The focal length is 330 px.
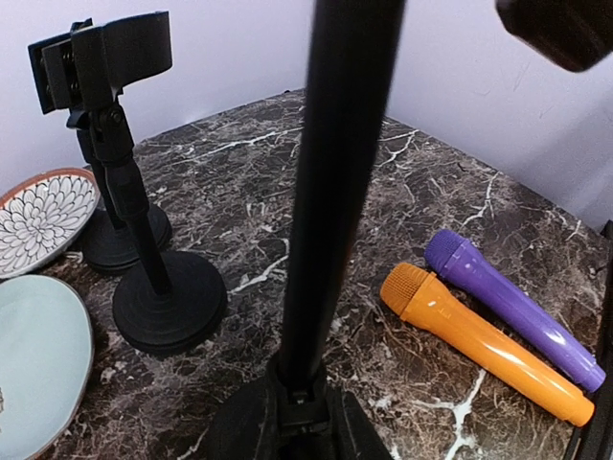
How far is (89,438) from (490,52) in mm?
752

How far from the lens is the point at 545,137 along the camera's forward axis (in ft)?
1.492

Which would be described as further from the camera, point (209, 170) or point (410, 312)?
point (209, 170)

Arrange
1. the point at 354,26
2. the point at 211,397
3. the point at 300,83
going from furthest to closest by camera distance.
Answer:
the point at 300,83, the point at 211,397, the point at 354,26

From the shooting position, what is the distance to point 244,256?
33.2 centimetres

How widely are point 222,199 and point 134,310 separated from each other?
18.7cm

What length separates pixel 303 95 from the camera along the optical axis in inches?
27.02

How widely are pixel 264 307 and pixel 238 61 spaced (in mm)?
525

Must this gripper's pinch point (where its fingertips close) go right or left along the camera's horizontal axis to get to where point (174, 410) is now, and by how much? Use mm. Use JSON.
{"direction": "left", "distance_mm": 96}

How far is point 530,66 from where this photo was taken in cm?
41.9

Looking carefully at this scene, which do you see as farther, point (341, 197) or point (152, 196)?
point (152, 196)

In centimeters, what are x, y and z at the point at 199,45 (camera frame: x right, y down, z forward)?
(-18.3, -34.3, 52.1)

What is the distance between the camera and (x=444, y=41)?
517mm

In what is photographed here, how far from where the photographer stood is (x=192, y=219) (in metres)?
0.369

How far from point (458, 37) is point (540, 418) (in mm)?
608

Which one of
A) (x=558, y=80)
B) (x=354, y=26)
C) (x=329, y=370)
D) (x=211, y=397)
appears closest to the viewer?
(x=354, y=26)

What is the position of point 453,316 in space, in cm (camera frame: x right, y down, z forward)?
(12.6, 6.9, 24.1)

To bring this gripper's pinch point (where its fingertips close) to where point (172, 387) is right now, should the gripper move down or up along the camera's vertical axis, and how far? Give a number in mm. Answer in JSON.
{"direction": "down", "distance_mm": 68}

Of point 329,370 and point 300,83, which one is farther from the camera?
point 300,83

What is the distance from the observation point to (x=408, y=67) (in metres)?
0.605

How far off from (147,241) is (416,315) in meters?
0.218

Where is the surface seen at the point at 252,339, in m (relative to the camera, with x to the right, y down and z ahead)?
(-0.039, 0.090, 0.262)

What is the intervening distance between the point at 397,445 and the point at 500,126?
0.565 m

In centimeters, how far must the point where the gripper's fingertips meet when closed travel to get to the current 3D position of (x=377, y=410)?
16.1

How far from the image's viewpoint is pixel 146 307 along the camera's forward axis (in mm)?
257

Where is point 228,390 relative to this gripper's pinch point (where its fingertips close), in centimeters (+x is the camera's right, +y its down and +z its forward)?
(-5.6, 6.8, 13.6)

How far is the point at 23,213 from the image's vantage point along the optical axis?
1.153 ft
